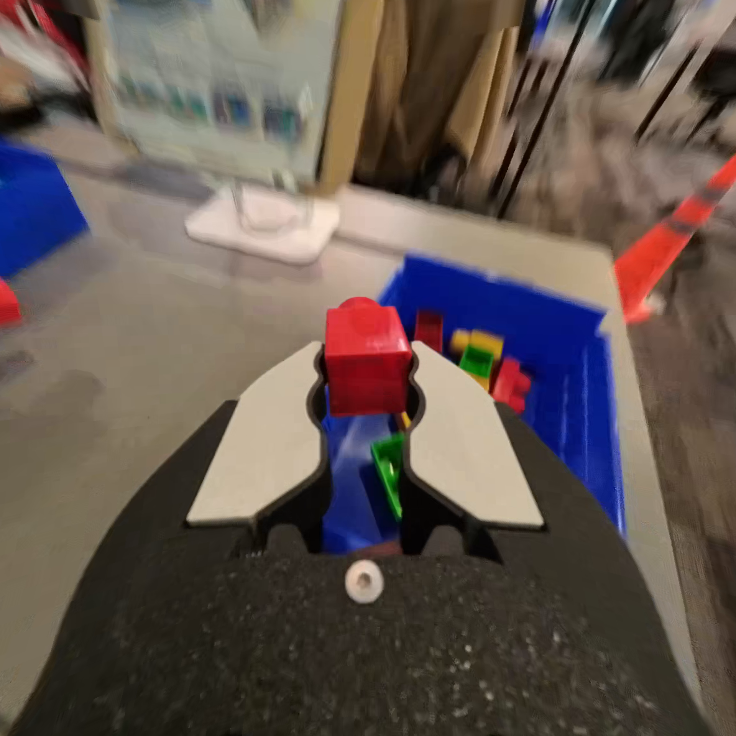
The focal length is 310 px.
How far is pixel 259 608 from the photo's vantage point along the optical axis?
0.05 meters

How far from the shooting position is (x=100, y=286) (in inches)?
16.47

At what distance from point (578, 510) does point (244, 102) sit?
1.563ft

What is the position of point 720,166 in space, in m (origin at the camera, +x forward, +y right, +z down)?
(2.828, 3.225, -1.848)

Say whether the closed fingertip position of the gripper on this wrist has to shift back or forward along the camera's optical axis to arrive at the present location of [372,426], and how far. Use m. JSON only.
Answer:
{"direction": "forward", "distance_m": 0.183}

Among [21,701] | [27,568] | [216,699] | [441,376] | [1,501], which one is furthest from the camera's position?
[1,501]

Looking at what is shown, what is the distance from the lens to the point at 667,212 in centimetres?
223.5

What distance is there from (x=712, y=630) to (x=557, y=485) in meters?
1.36

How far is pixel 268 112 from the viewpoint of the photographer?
351mm

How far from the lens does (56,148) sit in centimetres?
63.5

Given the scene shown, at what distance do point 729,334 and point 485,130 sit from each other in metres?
1.54

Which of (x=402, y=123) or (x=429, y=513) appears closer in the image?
(x=429, y=513)

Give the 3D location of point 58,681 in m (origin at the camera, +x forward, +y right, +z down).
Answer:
(0.042, -0.042, 0.043)

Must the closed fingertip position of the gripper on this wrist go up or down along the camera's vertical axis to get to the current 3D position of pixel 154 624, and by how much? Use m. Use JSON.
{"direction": "down", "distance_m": 0.047}

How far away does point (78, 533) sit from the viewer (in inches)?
10.04

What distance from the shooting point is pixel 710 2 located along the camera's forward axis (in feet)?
9.65

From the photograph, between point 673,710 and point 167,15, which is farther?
point 167,15

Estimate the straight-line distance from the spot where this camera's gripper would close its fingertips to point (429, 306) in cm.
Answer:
25.6

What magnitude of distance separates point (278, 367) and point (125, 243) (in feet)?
1.77

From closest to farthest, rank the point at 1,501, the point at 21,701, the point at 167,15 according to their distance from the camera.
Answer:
the point at 21,701, the point at 1,501, the point at 167,15

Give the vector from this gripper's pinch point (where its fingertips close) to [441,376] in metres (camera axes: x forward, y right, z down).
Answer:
(-0.039, 0.025, 0.013)

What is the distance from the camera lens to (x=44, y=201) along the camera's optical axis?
42.0cm

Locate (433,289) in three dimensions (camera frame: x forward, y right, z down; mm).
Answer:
(362, 77, -91)

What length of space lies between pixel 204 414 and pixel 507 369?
32.9 cm

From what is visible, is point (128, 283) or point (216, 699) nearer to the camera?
point (216, 699)

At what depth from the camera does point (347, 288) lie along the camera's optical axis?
0.45 m

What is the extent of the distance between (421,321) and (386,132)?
142.3 cm
